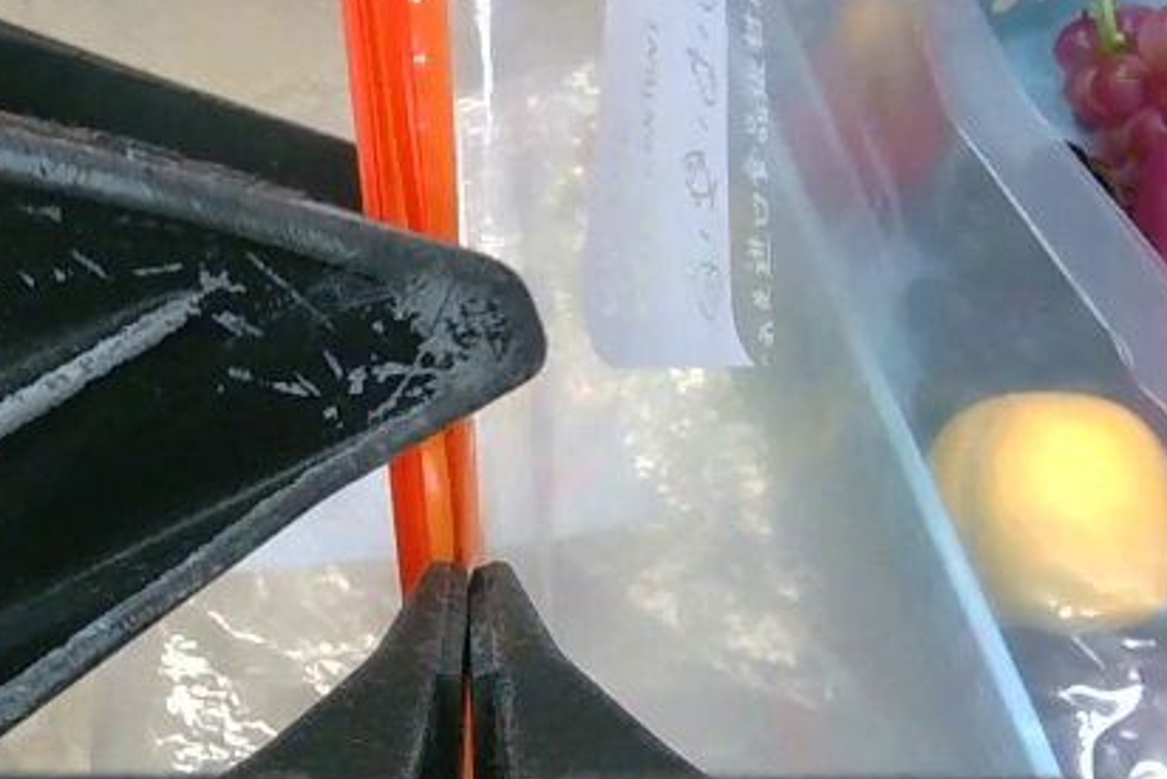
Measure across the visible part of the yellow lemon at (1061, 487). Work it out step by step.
Actual size ≈ 6.1 cm
Endpoints: (1018, 394), (1126, 628)
Size in the image = √((1126 - 1018)² + (628 - 394)²) = 258 px
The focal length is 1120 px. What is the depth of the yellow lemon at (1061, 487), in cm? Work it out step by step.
Distance from the camera = focal length · actual size / size in the image = 1120 · 6.1 / 258 = 26.5 cm
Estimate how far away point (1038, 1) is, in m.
0.384
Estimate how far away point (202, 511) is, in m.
0.111
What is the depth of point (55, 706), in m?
0.373
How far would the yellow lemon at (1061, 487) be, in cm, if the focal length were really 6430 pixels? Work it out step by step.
Distance from the camera = focal length · actual size / size in the image = 6430 · 6.1 / 258 = 152.0 cm
